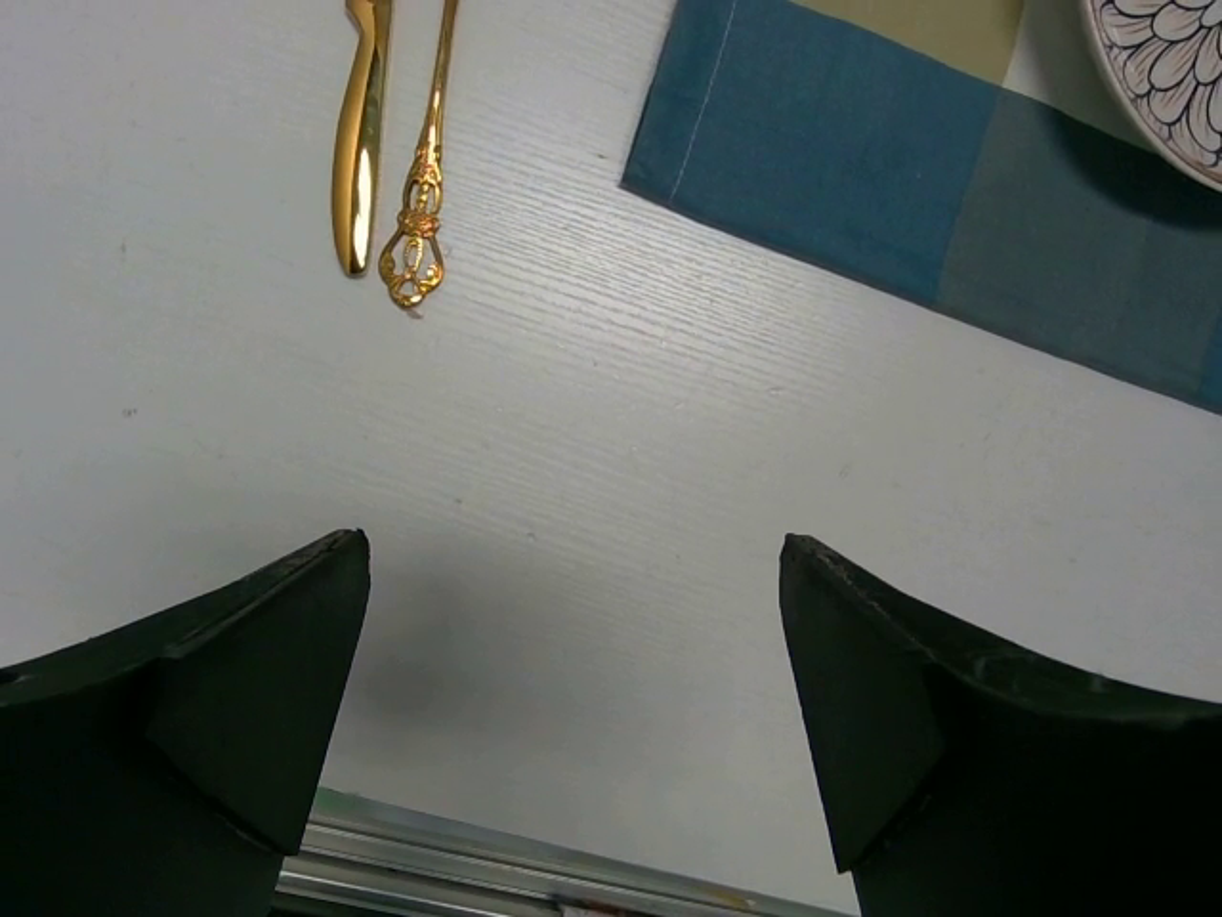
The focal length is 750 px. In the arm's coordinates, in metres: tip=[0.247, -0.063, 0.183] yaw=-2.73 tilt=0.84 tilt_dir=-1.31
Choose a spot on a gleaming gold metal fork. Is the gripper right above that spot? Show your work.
Gleaming gold metal fork: at (422, 272)
Where the gripper would land: (521, 481)
Error right in the image ≈ -0.040 m
Error up in the image ≈ 0.087 m
Image right, in the arm's axes = (cos(yaw), sin(yaw)) = (cos(-2.73), sin(-2.73)) = (-0.916, -0.400)
Image up, in the arm's axes = (-sin(yaw), cos(yaw)) = (0.400, -0.916)
Move = error right × image right + error up × image up = -0.040 × (-0.916, -0.400) + 0.087 × (0.400, -0.916) = (0.071, -0.064) m
New position = tip + move = (0.247, -0.063) + (0.071, -0.064) = (0.318, -0.127) m
Length of the move = √(0.071² + (-0.064)²) = 0.096 m
Lined up (within 0.02 m)? 0.096 ≥ 0.02, so no
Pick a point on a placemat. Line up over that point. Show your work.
Placemat: at (940, 151)
Where the gripper would land: (521, 481)
Error right in the image ≈ 0.181 m
Error up in the image ≈ 0.144 m
Image right, in the arm's axes = (cos(yaw), sin(yaw)) = (cos(-2.73), sin(-2.73)) = (-0.916, -0.400)
Image up, in the arm's axes = (-sin(yaw), cos(yaw)) = (0.400, -0.916)
Move = error right × image right + error up × image up = 0.181 × (-0.916, -0.400) + 0.144 × (0.400, -0.916) = (-0.108, -0.204) m
New position = tip + move = (0.247, -0.063) + (-0.108, -0.204) = (0.139, -0.267) m
Length of the move = √((-0.108)² + (-0.204)²) = 0.231 m
Lined up to begin with (within 0.02 m)? 0.231 ≥ 0.02, so no
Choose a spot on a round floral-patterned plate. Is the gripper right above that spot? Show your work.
Round floral-patterned plate: at (1159, 46)
Where the gripper would land: (521, 481)
Error right in the image ≈ 0.276 m
Error up in the image ≈ 0.189 m
Image right, in the arm's axes = (cos(yaw), sin(yaw)) = (cos(-2.73), sin(-2.73)) = (-0.916, -0.400)
Image up, in the arm's axes = (-sin(yaw), cos(yaw)) = (0.400, -0.916)
Move = error right × image right + error up × image up = 0.276 × (-0.916, -0.400) + 0.189 × (0.400, -0.916) = (-0.177, -0.284) m
New position = tip + move = (0.247, -0.063) + (-0.177, -0.284) = (0.070, -0.347) m
Length of the move = √((-0.177)² + (-0.284)²) = 0.335 m
Lined up (within 0.02 m)? 0.335 ≥ 0.02, so no
